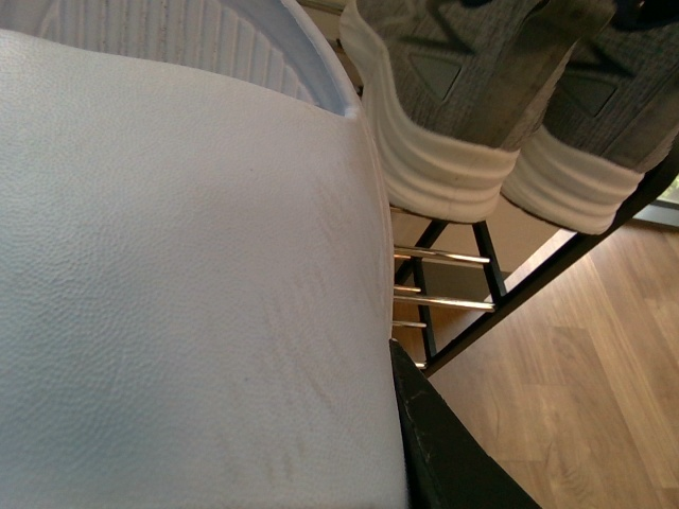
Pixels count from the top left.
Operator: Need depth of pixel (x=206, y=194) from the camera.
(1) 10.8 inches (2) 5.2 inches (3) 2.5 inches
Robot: 3
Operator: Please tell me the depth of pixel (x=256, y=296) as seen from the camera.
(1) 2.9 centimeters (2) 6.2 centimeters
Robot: 2
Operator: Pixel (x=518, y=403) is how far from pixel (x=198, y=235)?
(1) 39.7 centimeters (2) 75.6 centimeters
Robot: 2
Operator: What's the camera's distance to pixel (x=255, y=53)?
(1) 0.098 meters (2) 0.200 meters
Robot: 1
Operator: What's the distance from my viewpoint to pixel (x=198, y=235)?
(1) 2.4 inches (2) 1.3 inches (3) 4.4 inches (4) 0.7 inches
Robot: 1
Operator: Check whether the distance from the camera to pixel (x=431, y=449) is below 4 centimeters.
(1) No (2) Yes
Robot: 1
